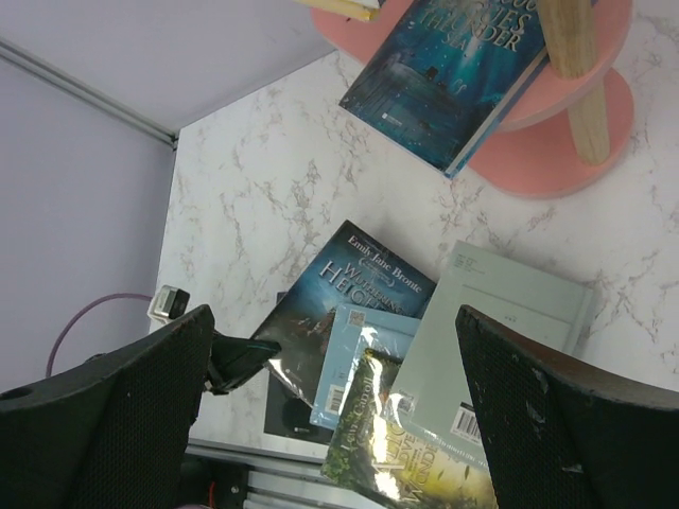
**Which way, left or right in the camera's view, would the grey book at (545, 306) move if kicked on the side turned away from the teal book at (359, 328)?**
left

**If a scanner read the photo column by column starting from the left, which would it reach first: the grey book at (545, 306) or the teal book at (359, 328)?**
the teal book

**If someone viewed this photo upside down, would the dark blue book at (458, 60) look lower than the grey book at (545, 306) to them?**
yes

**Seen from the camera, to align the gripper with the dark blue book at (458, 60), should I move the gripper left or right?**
right

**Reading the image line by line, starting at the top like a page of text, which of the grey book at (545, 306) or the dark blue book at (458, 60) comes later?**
the grey book

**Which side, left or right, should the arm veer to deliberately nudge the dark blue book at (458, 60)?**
right

